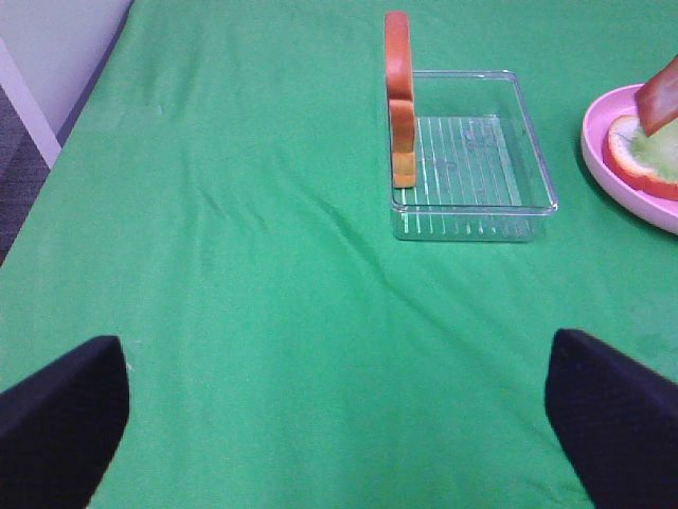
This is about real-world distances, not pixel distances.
What's the spatial distance between the spot at <661, 132> and the spot at <624, 75>?

Best guess: 15.1 cm.

Need depth of the spot at <551, 397> from the camera.

12.0 cm from the camera.

Please determine how far apart the spot at <536, 274> and the spot at <673, 460> are.

That's roughly 37.0 cm.

The spot at <213, 294> — depth?

About 42.0 cm from the camera.

